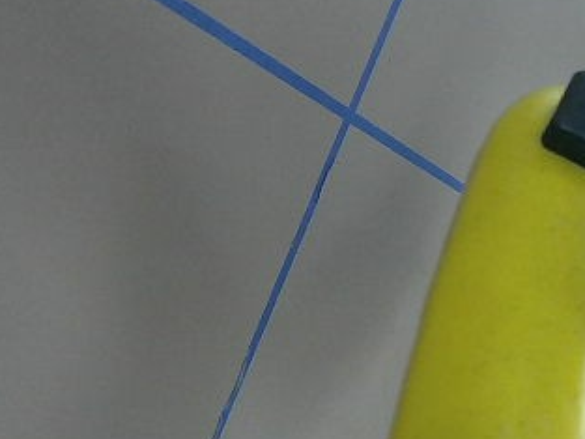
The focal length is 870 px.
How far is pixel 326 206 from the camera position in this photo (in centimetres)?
71.3

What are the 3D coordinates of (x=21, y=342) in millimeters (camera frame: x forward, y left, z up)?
(532, 162, -74)

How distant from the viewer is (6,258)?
507 millimetres

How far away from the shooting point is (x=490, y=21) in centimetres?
80.9

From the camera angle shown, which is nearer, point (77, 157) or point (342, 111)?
point (77, 157)

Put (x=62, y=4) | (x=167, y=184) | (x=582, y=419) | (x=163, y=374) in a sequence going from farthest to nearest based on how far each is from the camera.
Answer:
(x=163, y=374), (x=167, y=184), (x=62, y=4), (x=582, y=419)

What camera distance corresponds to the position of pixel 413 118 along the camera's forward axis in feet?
2.515

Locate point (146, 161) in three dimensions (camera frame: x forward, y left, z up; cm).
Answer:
(56.1, 9.3, 3.7)

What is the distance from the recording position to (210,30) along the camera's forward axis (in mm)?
565

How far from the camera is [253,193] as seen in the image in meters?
0.642

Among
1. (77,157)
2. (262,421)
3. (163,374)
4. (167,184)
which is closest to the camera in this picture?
(77,157)

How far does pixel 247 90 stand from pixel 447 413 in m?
0.456

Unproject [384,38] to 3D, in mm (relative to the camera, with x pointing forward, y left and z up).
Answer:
(701, -74, 147)

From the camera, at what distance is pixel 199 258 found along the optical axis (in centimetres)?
62.2

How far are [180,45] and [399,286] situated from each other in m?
0.377

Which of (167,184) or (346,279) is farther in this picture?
(346,279)

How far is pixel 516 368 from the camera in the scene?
17.6 cm

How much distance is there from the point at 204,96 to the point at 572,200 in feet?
1.337

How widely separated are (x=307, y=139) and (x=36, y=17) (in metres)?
0.248

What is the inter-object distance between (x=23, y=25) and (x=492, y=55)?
19.47 inches

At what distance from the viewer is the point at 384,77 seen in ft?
2.350

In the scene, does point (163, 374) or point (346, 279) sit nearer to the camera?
point (163, 374)

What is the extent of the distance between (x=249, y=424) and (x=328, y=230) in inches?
6.89
